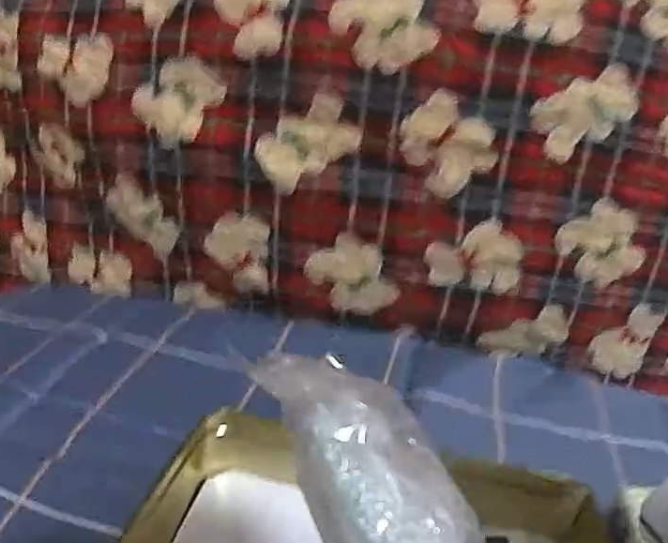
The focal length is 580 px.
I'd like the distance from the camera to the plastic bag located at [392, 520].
8 cm
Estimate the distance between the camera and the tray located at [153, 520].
21 cm
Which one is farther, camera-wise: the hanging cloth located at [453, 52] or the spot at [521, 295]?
the spot at [521, 295]
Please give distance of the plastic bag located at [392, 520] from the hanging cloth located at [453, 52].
37 cm
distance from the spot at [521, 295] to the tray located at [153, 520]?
34 cm
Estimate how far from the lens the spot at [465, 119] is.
40 cm
